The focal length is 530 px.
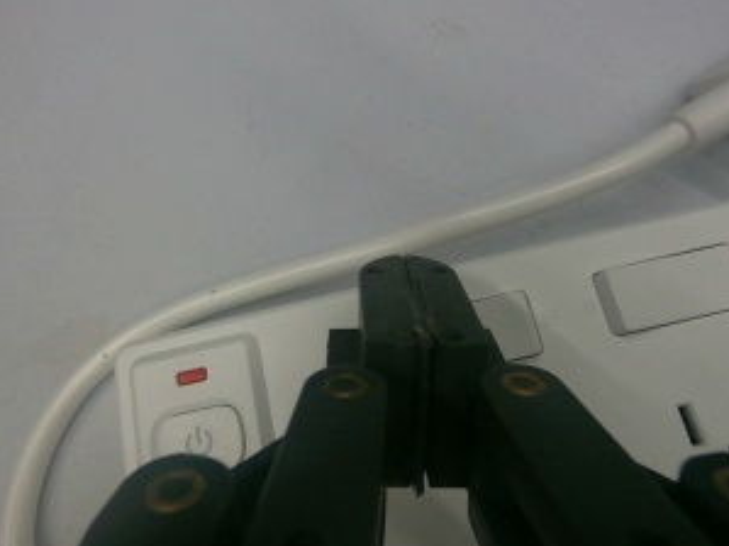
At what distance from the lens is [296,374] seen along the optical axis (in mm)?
114

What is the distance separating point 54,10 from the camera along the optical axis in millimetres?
179

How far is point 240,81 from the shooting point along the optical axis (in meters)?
0.16

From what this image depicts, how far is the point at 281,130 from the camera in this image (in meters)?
0.16

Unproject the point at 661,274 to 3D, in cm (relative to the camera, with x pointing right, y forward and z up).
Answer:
(6.2, 11.1, 0.0)

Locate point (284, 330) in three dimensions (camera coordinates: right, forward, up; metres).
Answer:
(-0.018, 0.117, -0.013)

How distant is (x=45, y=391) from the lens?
0.14m

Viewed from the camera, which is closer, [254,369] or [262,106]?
[254,369]

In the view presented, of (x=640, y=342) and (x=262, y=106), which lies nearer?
(x=640, y=342)

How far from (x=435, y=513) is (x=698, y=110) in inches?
4.22

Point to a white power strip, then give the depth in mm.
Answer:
(669, 344), 107 mm

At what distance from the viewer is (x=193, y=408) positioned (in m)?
0.11

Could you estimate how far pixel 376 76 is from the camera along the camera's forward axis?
0.16m

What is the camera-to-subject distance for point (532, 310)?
112mm

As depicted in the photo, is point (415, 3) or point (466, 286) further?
point (415, 3)

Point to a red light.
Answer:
(193, 376)

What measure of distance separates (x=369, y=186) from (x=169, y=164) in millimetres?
61

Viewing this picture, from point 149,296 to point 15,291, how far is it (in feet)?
0.14
